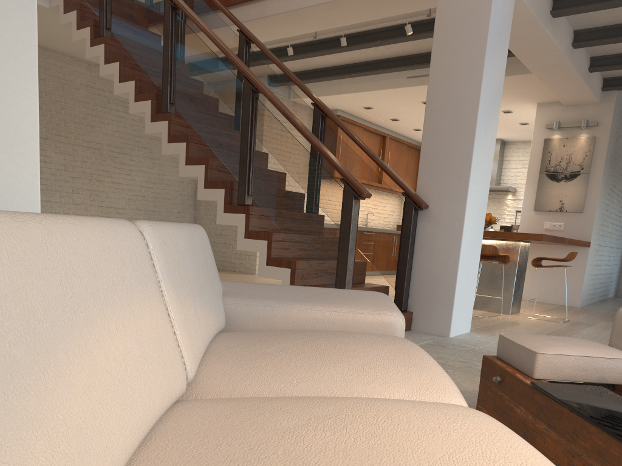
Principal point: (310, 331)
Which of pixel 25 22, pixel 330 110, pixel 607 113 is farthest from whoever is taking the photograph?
pixel 607 113

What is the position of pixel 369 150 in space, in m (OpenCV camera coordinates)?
(0.50, -1.54, 4.50)

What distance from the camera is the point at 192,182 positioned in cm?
921

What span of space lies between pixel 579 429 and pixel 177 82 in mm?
4363

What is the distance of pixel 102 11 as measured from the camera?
5.06m

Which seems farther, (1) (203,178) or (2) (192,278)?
(1) (203,178)

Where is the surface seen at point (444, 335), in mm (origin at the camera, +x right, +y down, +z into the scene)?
(1091, 30, 4334)

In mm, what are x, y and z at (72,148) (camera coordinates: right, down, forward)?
(-3355, -2581, 7452)

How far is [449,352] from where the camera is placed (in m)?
3.73

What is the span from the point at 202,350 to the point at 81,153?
734 cm

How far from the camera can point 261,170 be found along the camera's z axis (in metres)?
4.10

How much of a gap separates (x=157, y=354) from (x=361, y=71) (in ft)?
23.6

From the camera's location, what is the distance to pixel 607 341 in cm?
472

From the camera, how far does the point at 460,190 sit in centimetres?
413

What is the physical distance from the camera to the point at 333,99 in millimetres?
8288

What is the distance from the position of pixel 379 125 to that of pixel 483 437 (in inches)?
393

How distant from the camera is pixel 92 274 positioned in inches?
30.3

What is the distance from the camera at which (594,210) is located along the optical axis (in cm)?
727

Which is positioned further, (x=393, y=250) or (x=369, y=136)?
(x=369, y=136)

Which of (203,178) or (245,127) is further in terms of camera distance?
(203,178)

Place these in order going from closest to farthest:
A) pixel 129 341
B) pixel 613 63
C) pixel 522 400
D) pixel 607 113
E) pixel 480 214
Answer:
pixel 129 341
pixel 522 400
pixel 480 214
pixel 613 63
pixel 607 113

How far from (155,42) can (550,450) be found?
4.74m

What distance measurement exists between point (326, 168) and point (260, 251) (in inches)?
47.7
